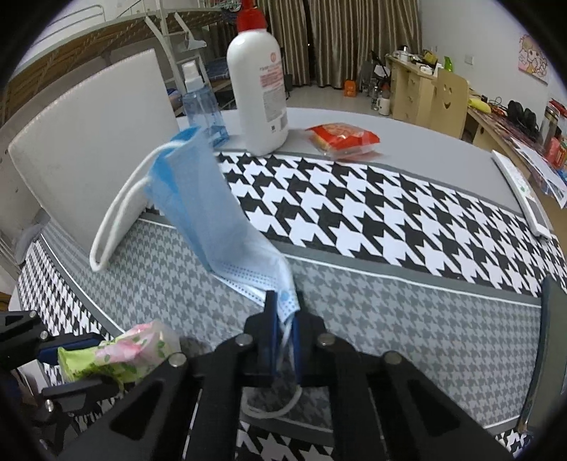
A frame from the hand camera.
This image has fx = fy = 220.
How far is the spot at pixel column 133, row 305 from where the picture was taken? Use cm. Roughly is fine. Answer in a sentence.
Seen from the camera, the spot at pixel column 133, row 305 lies at a depth of 13 cm.
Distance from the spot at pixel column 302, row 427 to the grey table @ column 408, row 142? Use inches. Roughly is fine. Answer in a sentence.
Between the grey table @ column 408, row 142 and the spot at pixel column 302, row 427, the distance is 12 in.
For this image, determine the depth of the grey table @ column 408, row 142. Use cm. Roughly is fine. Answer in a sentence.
Looking through the camera, the grey table @ column 408, row 142 is about 23 cm away.
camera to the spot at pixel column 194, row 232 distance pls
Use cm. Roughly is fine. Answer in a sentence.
Relative to the camera, the spot at pixel column 194, row 232 sits at a depth of 11 cm.
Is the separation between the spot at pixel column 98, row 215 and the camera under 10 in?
Yes
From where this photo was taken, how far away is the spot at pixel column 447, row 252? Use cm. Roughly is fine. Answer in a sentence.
The range from the camera to the spot at pixel column 447, row 252 is 13 cm.
